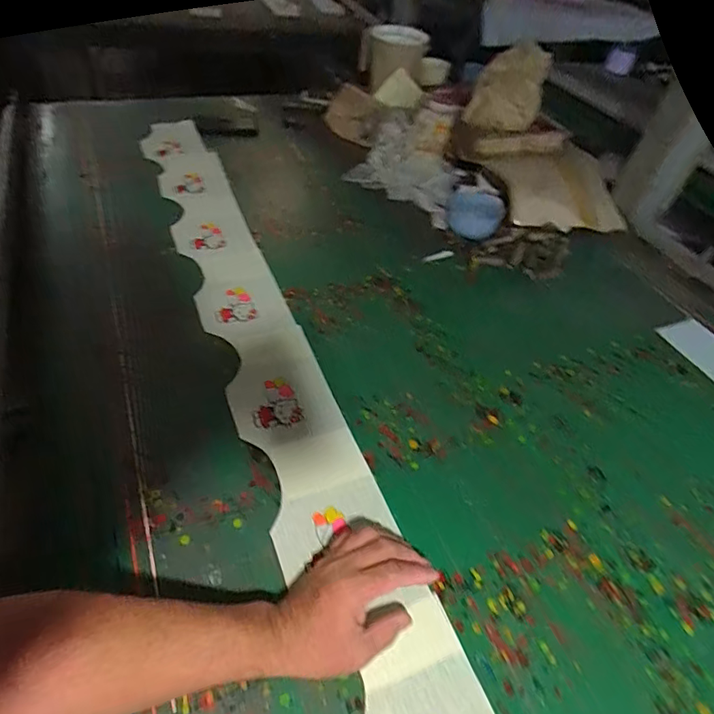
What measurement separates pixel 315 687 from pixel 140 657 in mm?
168

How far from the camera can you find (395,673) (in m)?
0.476

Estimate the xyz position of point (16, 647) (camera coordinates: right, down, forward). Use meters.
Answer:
(-0.233, 0.198, 0.340)

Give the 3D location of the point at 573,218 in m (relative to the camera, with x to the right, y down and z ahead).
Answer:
(0.450, -0.289, 1.038)

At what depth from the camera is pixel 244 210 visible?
3.367 ft

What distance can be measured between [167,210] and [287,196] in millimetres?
258

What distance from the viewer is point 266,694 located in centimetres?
45.3

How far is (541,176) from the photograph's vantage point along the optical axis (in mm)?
1016

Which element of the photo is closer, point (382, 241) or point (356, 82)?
point (382, 241)

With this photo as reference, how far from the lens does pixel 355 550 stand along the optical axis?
480 millimetres

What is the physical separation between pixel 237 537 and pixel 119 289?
2.052ft

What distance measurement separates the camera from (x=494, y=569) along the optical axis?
55.8 centimetres

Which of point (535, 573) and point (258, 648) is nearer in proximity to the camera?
point (258, 648)

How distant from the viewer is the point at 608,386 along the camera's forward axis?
75.8 cm

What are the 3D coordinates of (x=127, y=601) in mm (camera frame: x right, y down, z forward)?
(-188, 200, 407)

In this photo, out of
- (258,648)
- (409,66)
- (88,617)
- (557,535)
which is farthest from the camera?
(409,66)

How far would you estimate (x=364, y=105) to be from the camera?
1214 millimetres

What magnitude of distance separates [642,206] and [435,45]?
644mm

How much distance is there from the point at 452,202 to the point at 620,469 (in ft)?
2.077

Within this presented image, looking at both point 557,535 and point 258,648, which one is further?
point 557,535

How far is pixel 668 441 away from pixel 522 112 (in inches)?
31.39

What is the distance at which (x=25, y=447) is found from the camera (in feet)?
3.183

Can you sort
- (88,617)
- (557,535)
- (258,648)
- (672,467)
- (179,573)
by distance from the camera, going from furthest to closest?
(672,467), (557,535), (179,573), (258,648), (88,617)
